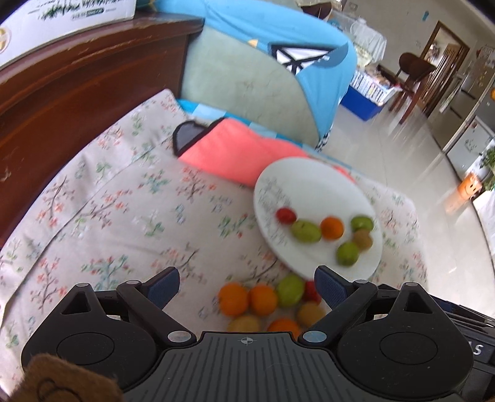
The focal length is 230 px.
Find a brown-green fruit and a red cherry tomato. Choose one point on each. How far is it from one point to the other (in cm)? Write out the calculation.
Brown-green fruit: pixel (305, 231), depth ≈ 25.8 cm
Red cherry tomato: pixel (286, 215), depth ≈ 26.9 cm
Gap across the image ≈ 2.7 cm
Depth gap = 26.9 - 25.8 = 1.1 cm
Total distance = √(gap across the image² + depth gap²) = √(2.7² + 1.1²) = 2.9 cm
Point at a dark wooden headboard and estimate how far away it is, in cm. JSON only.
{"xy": [67, 91], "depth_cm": 17.1}
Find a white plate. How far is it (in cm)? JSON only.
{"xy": [308, 186], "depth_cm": 33.2}
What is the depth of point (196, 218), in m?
0.26
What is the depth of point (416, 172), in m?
1.35
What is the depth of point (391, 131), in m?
1.64
